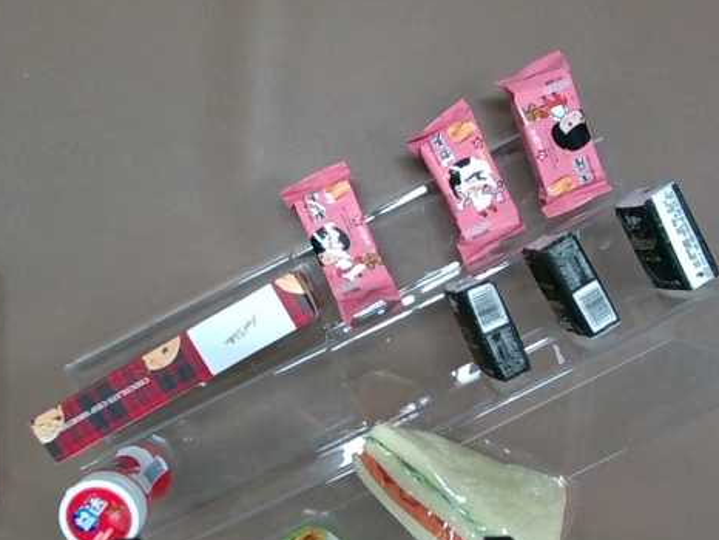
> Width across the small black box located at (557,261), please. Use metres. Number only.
0.04
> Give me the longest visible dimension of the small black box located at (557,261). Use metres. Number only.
0.08
